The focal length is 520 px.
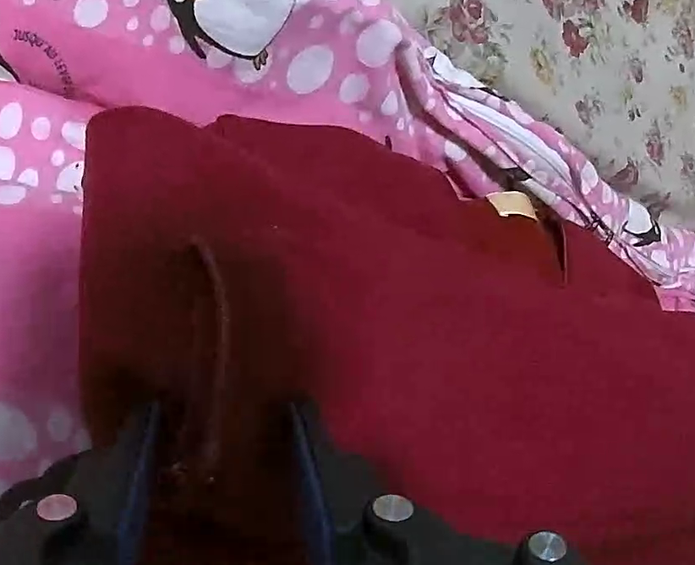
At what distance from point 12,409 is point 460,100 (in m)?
0.23

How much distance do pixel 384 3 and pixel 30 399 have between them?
204mm

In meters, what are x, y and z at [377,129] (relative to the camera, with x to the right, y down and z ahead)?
(0.016, -0.071, 0.238)

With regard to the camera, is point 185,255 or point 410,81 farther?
point 410,81

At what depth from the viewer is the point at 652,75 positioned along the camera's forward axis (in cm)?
32.7

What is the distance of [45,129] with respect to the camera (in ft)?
0.58

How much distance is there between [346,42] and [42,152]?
134 millimetres

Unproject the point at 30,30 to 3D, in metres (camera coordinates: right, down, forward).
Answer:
(-0.125, -0.107, 0.167)

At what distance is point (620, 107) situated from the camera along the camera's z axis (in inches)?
12.21

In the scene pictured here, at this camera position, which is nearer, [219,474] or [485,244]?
[219,474]

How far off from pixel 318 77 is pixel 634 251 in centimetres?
27.1

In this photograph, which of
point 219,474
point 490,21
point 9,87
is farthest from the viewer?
point 490,21

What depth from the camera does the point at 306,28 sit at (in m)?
0.19

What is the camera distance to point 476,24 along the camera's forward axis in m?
0.25

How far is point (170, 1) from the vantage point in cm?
17.4

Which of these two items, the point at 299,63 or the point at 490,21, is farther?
the point at 490,21

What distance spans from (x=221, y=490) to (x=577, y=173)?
0.865 feet

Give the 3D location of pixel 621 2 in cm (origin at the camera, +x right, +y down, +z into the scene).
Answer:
(21.2, -19.5, 30.2)

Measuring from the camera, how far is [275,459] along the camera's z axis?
12.1cm

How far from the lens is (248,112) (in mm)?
214

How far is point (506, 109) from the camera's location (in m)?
0.25

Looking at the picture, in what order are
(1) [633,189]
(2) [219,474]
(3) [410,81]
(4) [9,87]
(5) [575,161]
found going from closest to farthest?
(2) [219,474]
(4) [9,87]
(3) [410,81]
(5) [575,161]
(1) [633,189]
